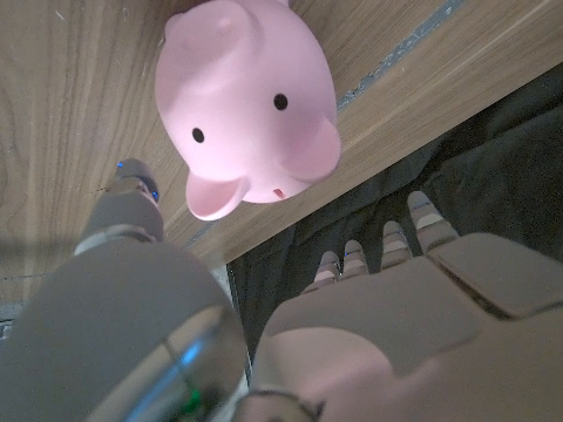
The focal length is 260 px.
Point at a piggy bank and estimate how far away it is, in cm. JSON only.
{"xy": [244, 89], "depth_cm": 13.1}
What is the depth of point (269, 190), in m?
0.158
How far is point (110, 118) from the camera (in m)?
0.233
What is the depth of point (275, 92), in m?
0.135
